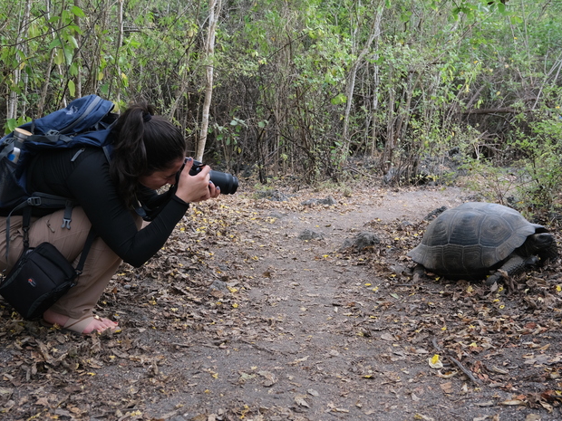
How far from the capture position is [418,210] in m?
8.95

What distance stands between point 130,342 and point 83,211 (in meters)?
0.85

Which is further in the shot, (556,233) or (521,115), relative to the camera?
(521,115)

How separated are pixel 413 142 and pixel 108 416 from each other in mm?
10138

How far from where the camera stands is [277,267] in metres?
5.51

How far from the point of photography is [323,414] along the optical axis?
259cm

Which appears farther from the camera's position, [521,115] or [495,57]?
[495,57]

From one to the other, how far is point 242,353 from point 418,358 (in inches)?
43.9

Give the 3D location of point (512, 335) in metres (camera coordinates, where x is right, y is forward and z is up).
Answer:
(1.53, 3.46, -0.83)

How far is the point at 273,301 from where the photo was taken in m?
4.42

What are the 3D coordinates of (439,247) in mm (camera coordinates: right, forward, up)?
(1470, 4854, -346)

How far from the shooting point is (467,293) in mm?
4475

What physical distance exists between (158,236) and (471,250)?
2.95m

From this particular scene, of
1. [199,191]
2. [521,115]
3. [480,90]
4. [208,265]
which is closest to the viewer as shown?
[199,191]

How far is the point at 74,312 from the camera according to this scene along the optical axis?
3117mm

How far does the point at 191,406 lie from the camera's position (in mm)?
2537

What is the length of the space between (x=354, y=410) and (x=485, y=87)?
1570 centimetres

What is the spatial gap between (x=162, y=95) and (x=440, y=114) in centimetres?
657

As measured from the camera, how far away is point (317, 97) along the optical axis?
11.3 meters

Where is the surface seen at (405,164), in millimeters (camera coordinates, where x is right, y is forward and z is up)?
(2858, 11957, 1062)

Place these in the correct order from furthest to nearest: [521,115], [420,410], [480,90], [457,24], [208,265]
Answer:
[480,90], [457,24], [521,115], [208,265], [420,410]

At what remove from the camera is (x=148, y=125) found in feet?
9.26

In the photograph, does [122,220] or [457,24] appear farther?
[457,24]
